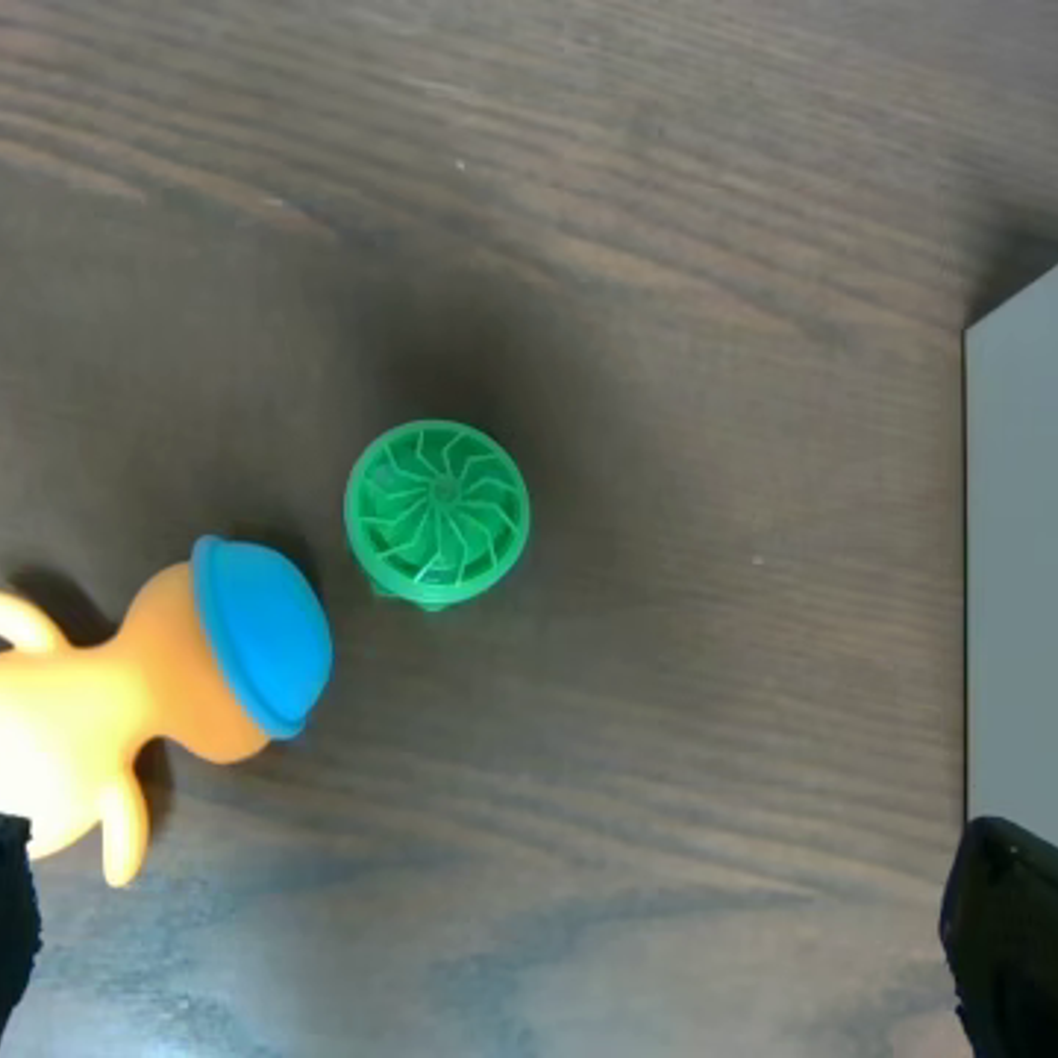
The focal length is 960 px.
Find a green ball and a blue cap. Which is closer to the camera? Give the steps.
Green ball: at (433, 486), depth ≈ 26.4 cm
Blue cap: at (265, 618), depth ≈ 23.1 cm
Compare the depths: 23.1 < 26.4
Answer: blue cap
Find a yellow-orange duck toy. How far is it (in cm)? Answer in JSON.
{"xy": [22, 736], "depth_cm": 21.3}
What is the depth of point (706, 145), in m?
0.344
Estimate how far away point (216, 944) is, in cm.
24.9
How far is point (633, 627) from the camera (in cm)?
29.2
